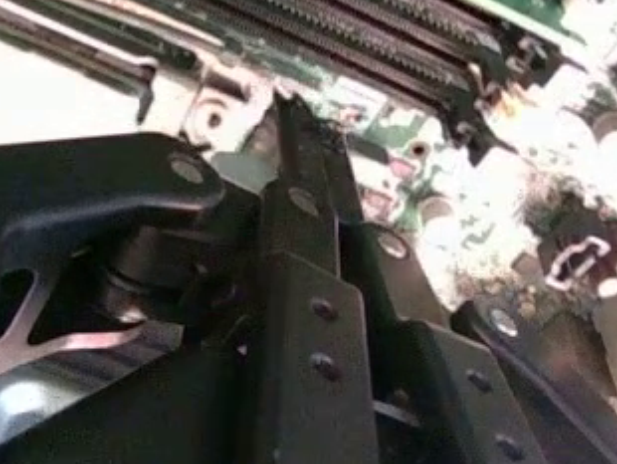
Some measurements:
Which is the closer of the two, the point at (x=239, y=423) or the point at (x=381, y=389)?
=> The point at (x=239, y=423).
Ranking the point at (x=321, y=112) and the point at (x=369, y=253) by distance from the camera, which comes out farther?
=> The point at (x=321, y=112).
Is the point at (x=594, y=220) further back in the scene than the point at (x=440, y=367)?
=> Yes.
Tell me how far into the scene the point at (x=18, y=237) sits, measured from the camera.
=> 3.4 inches.
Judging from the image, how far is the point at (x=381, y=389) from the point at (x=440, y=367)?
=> 0.4 inches.
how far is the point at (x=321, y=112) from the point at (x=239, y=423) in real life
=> 4.1 inches.
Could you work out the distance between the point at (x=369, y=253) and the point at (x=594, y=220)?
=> 3.1 inches.
